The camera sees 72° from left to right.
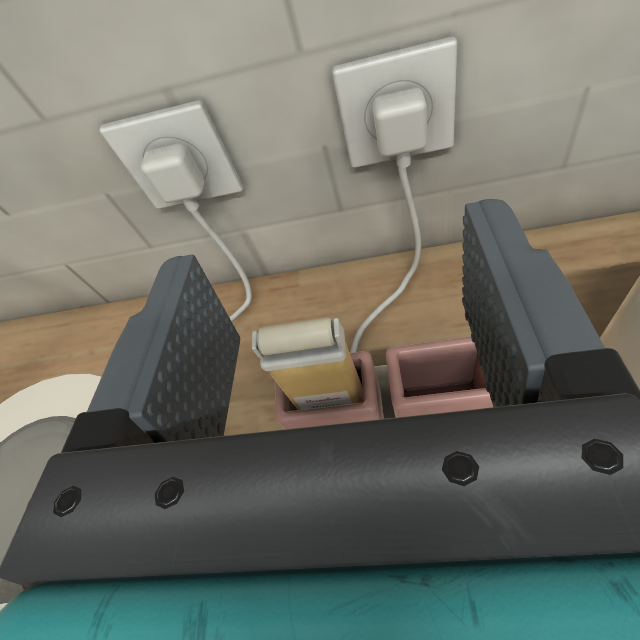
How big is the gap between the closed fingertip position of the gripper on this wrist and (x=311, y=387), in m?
0.16

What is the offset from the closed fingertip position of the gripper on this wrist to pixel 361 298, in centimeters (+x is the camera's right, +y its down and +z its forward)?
(3.8, -1.1, 32.5)

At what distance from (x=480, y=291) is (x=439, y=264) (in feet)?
1.20

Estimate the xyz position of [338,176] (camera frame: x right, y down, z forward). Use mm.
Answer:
(16, -126, 385)

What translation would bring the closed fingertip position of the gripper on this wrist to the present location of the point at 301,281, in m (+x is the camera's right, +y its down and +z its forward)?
(-0.025, -0.031, 0.354)

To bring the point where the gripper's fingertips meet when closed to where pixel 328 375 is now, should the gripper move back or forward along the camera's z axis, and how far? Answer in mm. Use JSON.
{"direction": "forward", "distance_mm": 132}

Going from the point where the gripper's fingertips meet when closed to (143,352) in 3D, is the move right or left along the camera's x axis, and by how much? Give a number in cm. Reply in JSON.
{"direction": "left", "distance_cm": 4.5}

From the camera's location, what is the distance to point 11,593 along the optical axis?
28.7cm

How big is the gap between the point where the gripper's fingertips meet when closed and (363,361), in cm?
18.0

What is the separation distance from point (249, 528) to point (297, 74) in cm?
31.9

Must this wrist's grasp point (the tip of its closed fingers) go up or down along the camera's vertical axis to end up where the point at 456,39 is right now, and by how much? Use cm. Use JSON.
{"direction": "up", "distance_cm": 17.5}

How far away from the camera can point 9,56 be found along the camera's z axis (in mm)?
292

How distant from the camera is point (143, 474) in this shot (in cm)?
7.0

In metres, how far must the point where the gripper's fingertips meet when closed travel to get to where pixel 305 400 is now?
0.18

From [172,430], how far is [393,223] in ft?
1.23

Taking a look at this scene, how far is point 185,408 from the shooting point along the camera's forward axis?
10.6 cm

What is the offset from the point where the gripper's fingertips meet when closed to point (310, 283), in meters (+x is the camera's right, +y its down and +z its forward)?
(-0.015, -0.028, 0.350)

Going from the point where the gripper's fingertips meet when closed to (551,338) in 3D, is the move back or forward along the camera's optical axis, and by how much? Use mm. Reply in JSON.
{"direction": "back", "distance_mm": 53}

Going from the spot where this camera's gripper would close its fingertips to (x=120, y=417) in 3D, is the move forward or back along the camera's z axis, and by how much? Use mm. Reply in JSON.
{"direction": "back", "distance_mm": 44}

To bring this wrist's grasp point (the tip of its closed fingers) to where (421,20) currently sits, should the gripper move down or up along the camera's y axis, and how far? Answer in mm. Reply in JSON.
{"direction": "up", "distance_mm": 181}
